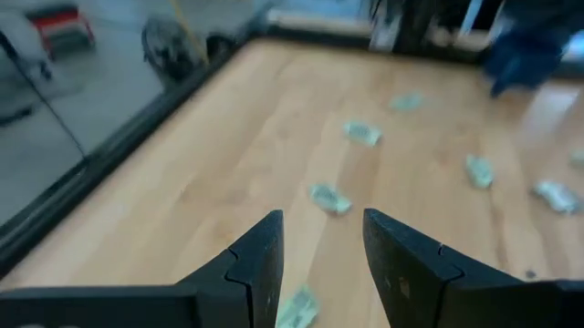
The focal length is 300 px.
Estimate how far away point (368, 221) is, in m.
0.101
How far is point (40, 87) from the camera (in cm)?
219.6
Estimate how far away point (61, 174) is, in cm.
156.5
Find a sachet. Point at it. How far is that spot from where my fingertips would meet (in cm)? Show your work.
Where the fingertips would meet: pixel (321, 218), depth ~ 11.0 cm
Sachet: pixel (329, 197), depth ~ 37.1 cm
Ahead = object depth - fingertip depth = 37.1 - 11.0 = 26.1 cm
Right of the fingertips ~ 3.4 cm
Down from the fingertips ~ 1.9 cm
Total distance = sqrt(ahead**2 + right**2 + down**2) = sqrt(26.1**2 + 3.4**2 + 1.9**2) = 26.4 cm
